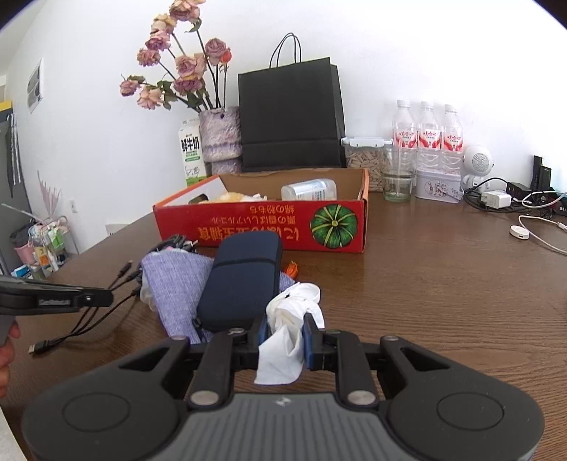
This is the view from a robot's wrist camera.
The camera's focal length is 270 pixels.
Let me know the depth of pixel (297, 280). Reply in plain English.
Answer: 11.4 inches or so.
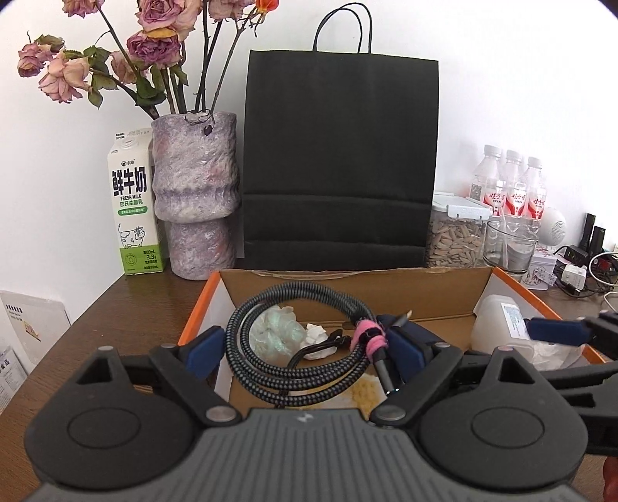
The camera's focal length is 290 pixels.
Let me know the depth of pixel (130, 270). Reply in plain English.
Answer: 16.3 inches or so.
